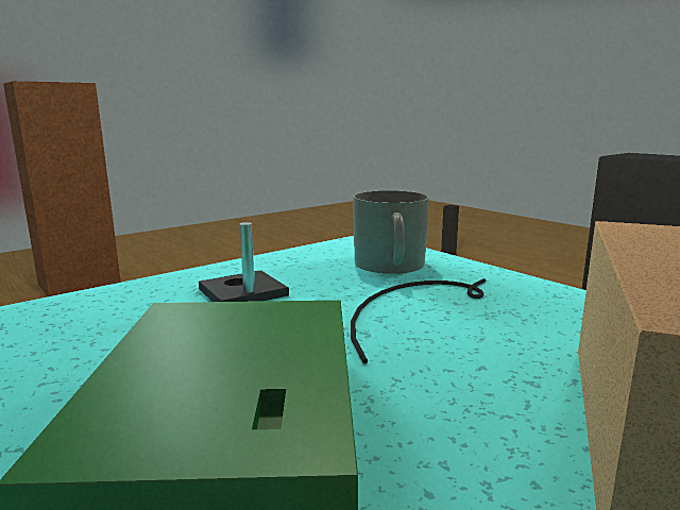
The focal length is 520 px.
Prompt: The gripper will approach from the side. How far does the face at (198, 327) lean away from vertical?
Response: ~90°

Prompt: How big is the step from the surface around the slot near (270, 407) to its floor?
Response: ~1 cm

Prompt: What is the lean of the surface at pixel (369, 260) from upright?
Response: ~2°

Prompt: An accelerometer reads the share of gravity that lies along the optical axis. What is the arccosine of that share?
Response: ~74°

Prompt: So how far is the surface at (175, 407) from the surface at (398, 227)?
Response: ~32 cm

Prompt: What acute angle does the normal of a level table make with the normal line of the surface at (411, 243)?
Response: ~88°

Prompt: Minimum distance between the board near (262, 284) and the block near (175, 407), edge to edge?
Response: ~9 cm

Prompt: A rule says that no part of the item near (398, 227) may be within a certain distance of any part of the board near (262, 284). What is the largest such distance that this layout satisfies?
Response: ~10 cm

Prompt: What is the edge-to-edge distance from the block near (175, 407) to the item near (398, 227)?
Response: ~17 cm

